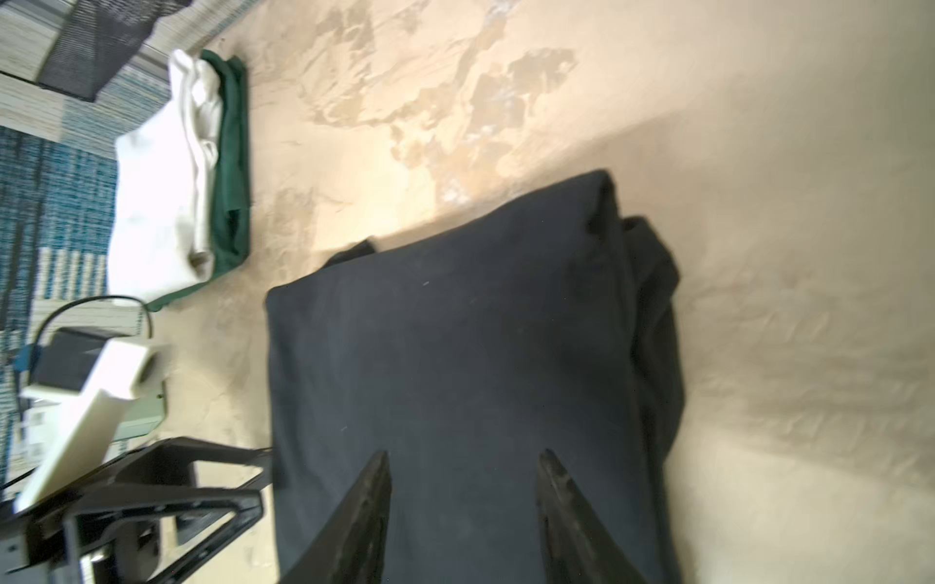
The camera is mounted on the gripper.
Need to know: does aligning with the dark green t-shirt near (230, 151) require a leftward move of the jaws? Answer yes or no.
yes
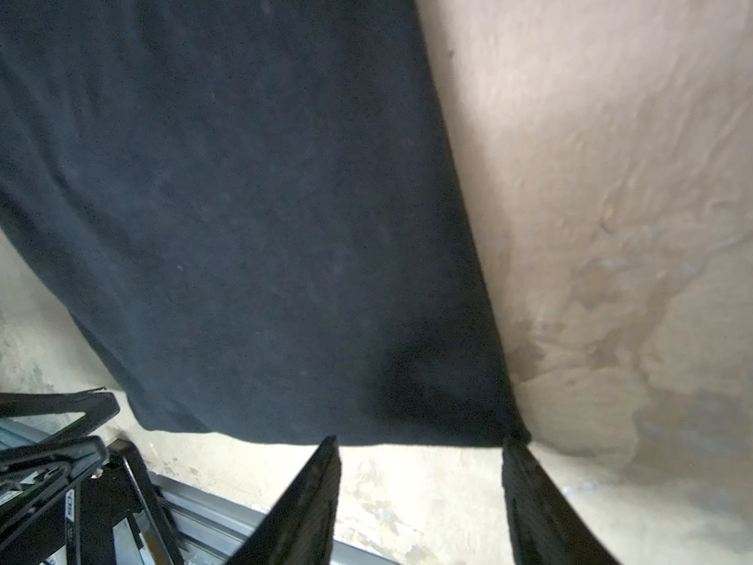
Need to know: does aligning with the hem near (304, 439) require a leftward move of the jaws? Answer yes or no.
yes
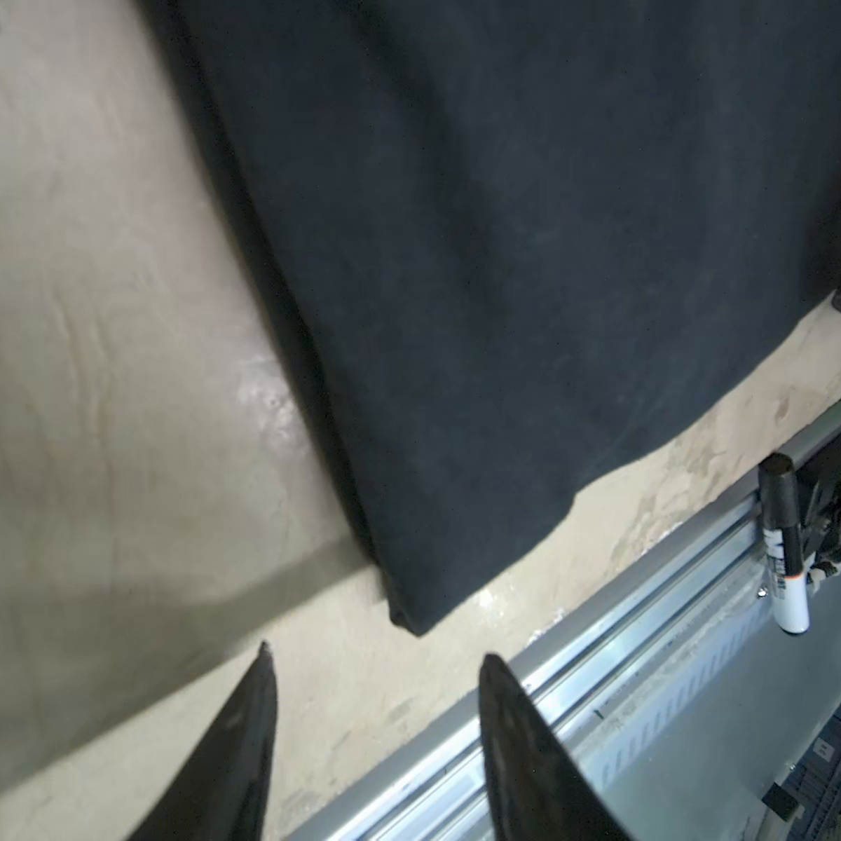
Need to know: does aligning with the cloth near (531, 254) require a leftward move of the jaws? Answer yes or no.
no
